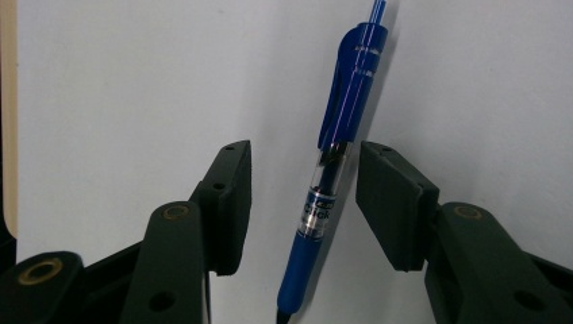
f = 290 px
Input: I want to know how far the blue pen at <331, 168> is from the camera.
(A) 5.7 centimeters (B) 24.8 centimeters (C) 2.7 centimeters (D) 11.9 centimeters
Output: D
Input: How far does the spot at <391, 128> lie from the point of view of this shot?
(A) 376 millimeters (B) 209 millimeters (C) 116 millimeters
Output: C
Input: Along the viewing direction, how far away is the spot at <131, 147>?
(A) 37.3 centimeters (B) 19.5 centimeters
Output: B
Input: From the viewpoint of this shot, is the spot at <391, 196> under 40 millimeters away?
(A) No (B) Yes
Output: A
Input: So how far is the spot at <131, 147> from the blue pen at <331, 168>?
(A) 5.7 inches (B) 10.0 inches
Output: A
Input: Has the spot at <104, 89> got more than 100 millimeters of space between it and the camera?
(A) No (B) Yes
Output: B
